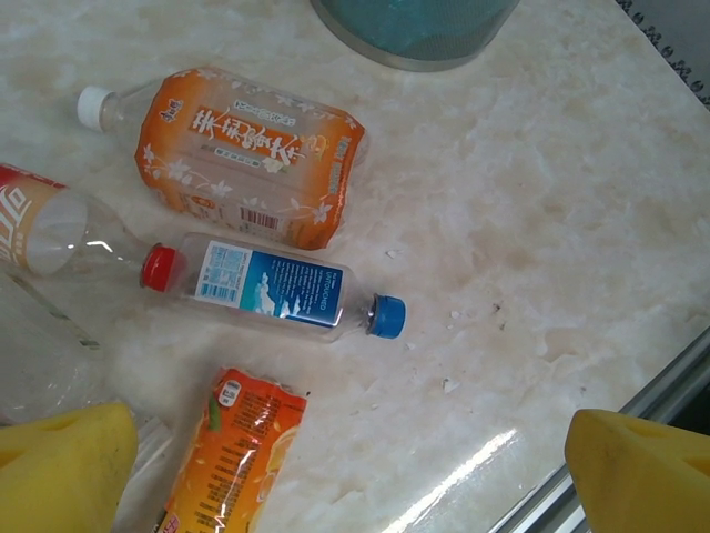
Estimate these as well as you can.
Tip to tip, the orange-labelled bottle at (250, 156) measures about 183 mm.
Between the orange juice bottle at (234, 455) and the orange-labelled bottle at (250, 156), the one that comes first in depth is the orange juice bottle.
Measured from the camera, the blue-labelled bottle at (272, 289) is 282 mm away.
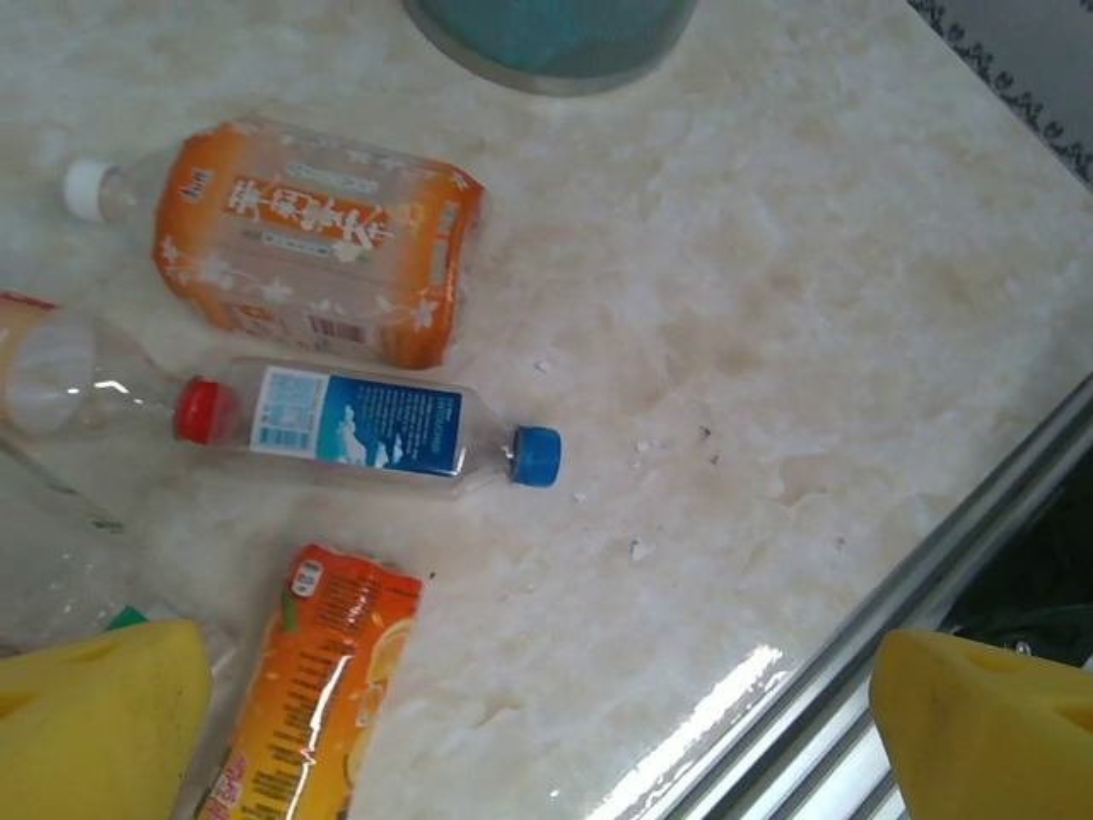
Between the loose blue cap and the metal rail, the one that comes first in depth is the loose blue cap.
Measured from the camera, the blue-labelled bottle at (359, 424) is 304 mm away.
